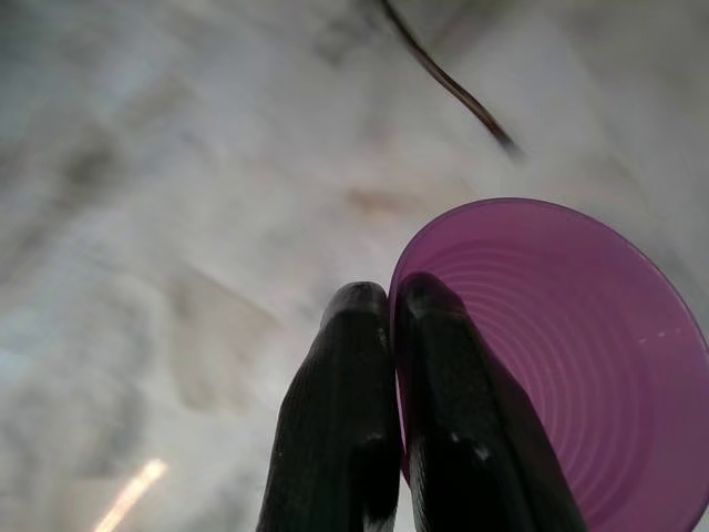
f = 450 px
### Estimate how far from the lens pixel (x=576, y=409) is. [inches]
Depth: 4.9 in.

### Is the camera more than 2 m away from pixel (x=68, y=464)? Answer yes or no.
No

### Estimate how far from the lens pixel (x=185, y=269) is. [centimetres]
It's roughly 85.8 cm from the lens.

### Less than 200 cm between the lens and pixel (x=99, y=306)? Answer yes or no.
Yes

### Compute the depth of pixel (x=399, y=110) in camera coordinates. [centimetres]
87.6 cm.

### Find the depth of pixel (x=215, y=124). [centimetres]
It's about 89.8 cm away.

